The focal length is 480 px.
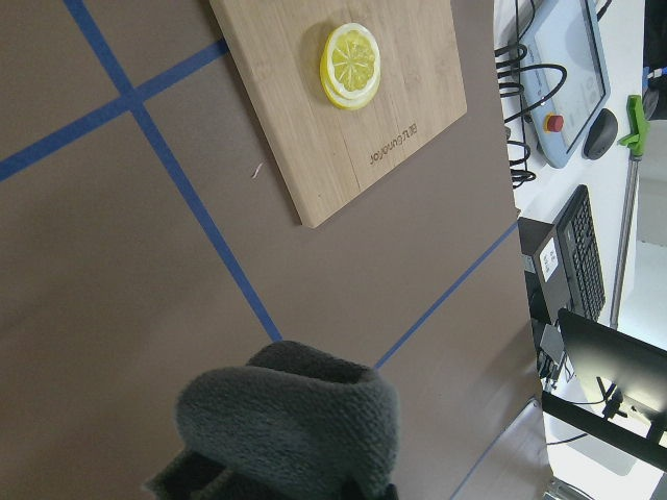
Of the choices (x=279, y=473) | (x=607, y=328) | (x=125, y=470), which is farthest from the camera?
(x=607, y=328)

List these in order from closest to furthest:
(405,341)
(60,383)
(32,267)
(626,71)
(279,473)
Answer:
(279,473)
(32,267)
(60,383)
(405,341)
(626,71)

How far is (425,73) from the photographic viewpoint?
1.570 ft

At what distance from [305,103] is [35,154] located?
0.199 meters

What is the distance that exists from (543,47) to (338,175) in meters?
0.528

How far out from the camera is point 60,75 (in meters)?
0.295

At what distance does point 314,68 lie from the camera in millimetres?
392

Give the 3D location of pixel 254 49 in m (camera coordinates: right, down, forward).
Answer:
(-0.058, -0.149, 0.355)

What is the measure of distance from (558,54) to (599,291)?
27.71 inches

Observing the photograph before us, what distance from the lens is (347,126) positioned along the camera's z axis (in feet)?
1.420

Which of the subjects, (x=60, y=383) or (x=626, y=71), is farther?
(x=626, y=71)

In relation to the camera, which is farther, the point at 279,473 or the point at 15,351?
the point at 15,351

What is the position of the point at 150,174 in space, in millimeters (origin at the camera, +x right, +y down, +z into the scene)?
(-131, -56, 347)

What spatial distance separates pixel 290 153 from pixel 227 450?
0.921ft

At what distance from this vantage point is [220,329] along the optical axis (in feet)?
1.386

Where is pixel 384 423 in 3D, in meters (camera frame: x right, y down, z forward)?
(0.016, 0.054, 0.155)

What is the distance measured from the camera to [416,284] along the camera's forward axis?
591mm

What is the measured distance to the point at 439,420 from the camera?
0.721 meters

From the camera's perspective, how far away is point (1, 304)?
0.307 metres

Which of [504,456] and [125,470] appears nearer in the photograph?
[125,470]

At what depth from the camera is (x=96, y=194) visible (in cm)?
32.7

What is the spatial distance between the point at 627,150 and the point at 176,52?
3.853ft

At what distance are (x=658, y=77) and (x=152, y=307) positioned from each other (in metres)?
1.448
